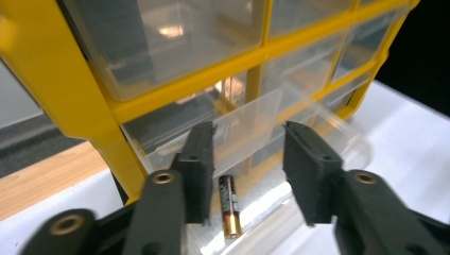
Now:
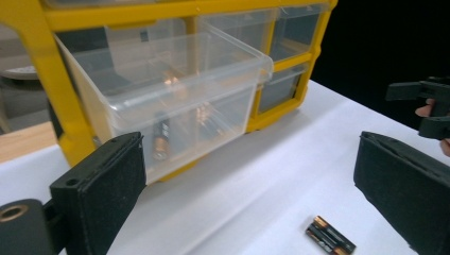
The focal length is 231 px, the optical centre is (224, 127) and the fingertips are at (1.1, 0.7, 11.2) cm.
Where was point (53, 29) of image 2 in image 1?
[121, 122]
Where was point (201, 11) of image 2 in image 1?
[269, 57]
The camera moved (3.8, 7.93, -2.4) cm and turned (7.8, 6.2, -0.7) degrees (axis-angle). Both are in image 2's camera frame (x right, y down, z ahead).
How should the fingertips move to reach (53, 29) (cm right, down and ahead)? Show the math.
In image 1: (121, 122)
Lens distortion: small
Corrected for the turn = (121, 122) rotated by (-7.8, -6.2, 0.7) degrees = (88, 153)
Shift in y = 153 - 29 = 124 px
Pixels from centre = 153 - 127 = 26 px
Depth = (focal length * move down - pixels from centre * move ahead) / shift = (231 * 7.93 - 26 * (-2.4)) / 124 = (1831.83 - (-62.4)) / 124 = 1894.23 / 124 = 15.3 cm
Right of the camera ~ -11.5 cm
Down from the camera ~ -6.5 cm
Offset = (right, down, depth) - fingertips = (-11.5, -6.5, 15.3) - (1.1, 0.7, 11.2) = (-12.6, -7.2, 4.1) cm
Would the fingertips close on that exact spot? no
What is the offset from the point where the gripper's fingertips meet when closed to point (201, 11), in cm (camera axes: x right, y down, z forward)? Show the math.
In image 1: (269, 57)
Lens distortion: small
Corrected for the turn = (269, 57) rotated by (-7.8, -6.2, 0.7) degrees = (243, 91)
Shift in y = 91 - 11 = 80 px
Pixels from centre = 91 - 127 = -36 px
Depth = (focal length * move down - pixels from centre * move ahead) / shift = (231 * 7.93 - (-36) * (-2.4)) / 80 = (1831.83 - 86.4) / 80 = 1745.43 / 80 = 21.8 cm
Right of the camera = (x - centre x) * depth / focal length = (201 - 224) * 21.8 / 231 = -2.2 cm
Down from the camera = (y - centre y) * depth / focal length = (11 - 127) * 21.8 / 231 = -10.9 cm
Offset = (right, down, depth) - fingertips = (-2.2, -10.9, 21.8) - (1.1, 0.7, 11.2) = (-3.3, -11.6, 10.6) cm
Would the fingertips close on that exact spot? no
